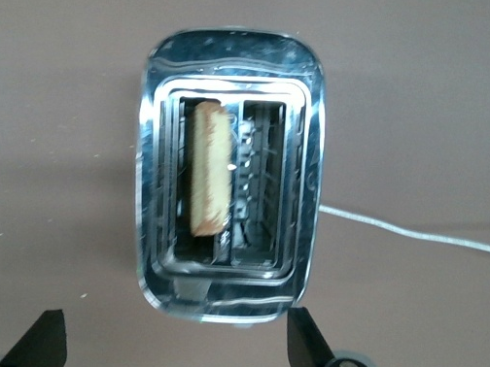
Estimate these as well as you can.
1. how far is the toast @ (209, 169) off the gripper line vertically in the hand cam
up by 5.2 centimeters
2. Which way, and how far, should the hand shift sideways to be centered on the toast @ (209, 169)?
right by 1.8 centimeters
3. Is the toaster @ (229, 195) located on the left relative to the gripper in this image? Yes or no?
no
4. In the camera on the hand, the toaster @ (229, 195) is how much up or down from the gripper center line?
up by 3.0 centimeters
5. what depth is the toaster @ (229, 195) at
29.9 centimeters
